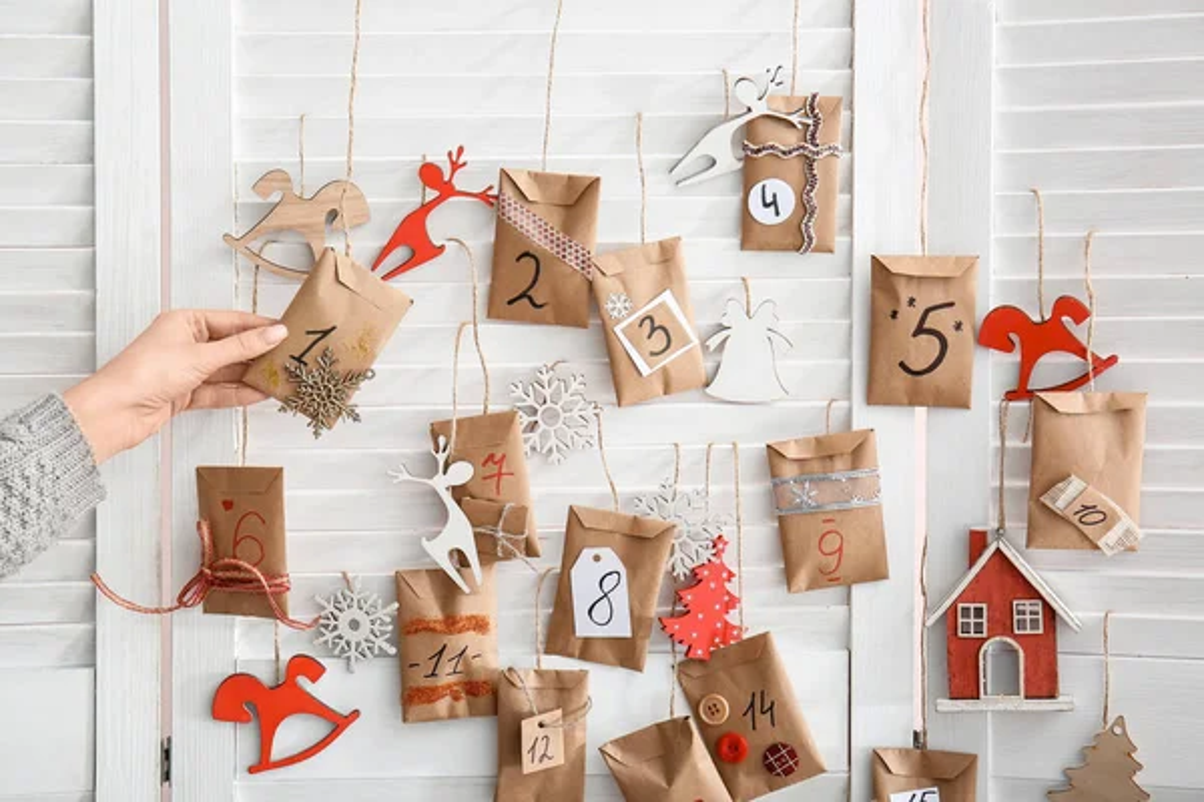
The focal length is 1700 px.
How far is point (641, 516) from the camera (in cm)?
123.0
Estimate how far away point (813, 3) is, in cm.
123.2
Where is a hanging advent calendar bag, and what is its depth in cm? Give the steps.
Location: (649, 321)
Endpoints: (637, 247), (659, 395)
Apparent size = sqrt((659 - 637)**2 + (395 - 247)**2) = 150 px
True size ~ 10.8 cm
Distance from the camera = focal length * true size / apparent size = 1700 * 10.8 / 150 = 122.4 cm
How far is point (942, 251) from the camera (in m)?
1.24
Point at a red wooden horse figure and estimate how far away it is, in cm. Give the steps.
Location: (277, 708)
Endpoints: (213, 700), (356, 718)
Apparent size = sqrt((356 - 213)**2 + (718 - 700)**2) = 144 px
True size ~ 10.4 cm
Distance from the camera = focal length * true size / apparent size = 1700 * 10.4 / 144 = 122.8 cm
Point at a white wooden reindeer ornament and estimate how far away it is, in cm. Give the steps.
Location: (454, 516)
Endpoints: (440, 438), (466, 592)
Apparent size = sqrt((466 - 440)**2 + (592 - 438)**2) = 156 px
True size ~ 11.2 cm
Distance from the camera = focal length * true size / apparent size = 1700 * 11.2 / 156 = 122.1 cm
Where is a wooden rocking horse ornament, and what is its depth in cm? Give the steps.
Location: (299, 217)
Endpoints: (229, 245), (362, 193)
Apparent size = sqrt((362 - 229)**2 + (245 - 193)**2) = 143 px
True size ~ 10.2 cm
Distance from the camera = focal length * true size / apparent size = 1700 * 10.2 / 143 = 121.3 cm
